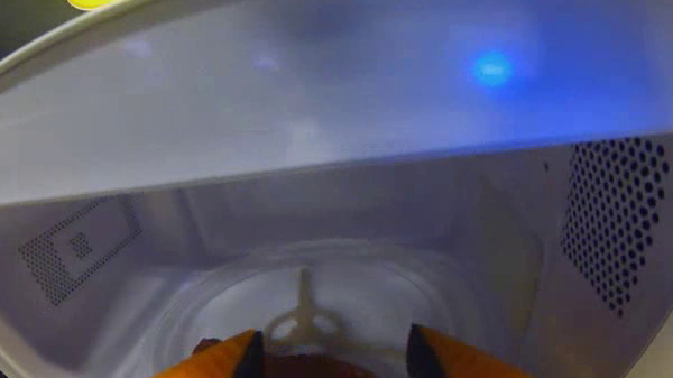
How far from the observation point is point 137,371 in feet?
0.634

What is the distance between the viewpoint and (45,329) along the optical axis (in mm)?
156

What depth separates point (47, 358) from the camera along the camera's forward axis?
0.147m

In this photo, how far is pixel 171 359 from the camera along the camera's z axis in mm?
209

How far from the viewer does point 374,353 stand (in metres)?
0.196

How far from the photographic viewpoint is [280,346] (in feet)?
0.712
